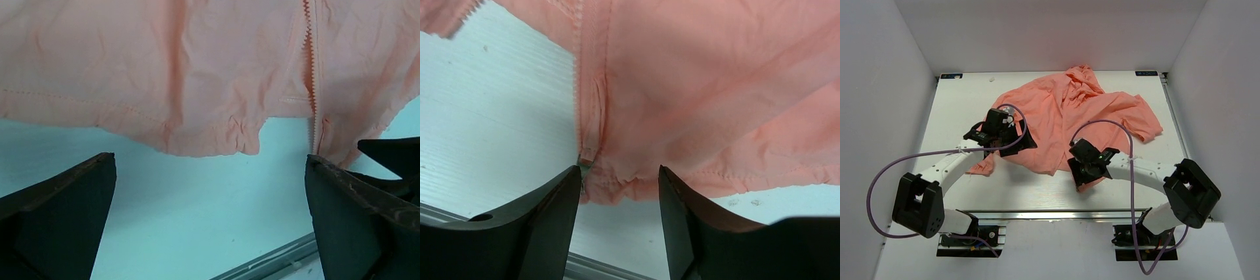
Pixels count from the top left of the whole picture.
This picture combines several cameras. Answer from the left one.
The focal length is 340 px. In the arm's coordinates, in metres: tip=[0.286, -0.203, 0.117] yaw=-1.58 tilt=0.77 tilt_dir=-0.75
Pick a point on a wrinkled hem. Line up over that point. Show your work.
Wrinkled hem: at (122, 115)
Spot straight below the gripper: (134, 108)
Offset right in the picture ≈ -0.007 m
Offset up in the picture ≈ -0.005 m
Picture right, in the arm's axes = (cos(yaw), sin(yaw)) = (cos(-1.58), sin(-1.58)) = (-0.009, -1.000)
Picture up, in the arm's axes = (-sin(yaw), cos(yaw)) = (1.000, -0.009)
Move = offset right · picture right + offset up · picture up = -0.007 · (-0.009, -1.000) + (-0.005) · (1.000, -0.009) = (-0.005, 0.007) m
Target = tip + move = (0.286, -0.203) + (-0.005, 0.007) = (0.281, -0.196) m
Distance to move = √((-0.005)² + 0.007²) = 0.009 m
Lined up already (within 0.02 m)? 0.009 < 0.02, so yes
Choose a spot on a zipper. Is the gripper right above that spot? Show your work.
Zipper: at (311, 41)
Spot straight below the gripper: (134, 108)
Offset right in the picture ≈ 0.153 m
Offset up in the picture ≈ 0.033 m
Picture right, in the arm's axes = (cos(yaw), sin(yaw)) = (cos(-1.58), sin(-1.58)) = (-0.009, -1.000)
Picture up, in the arm's axes = (-sin(yaw), cos(yaw)) = (1.000, -0.009)
Move = offset right · picture right + offset up · picture up = 0.153 · (-0.009, -1.000) + 0.033 · (1.000, -0.009) = (0.032, -0.153) m
Target = tip + move = (0.286, -0.203) + (0.032, -0.153) = (0.318, -0.356) m
Distance to move = √(0.032² + (-0.153)²) = 0.156 m
Lined up (within 0.02 m)? 0.156 ≥ 0.02, so no
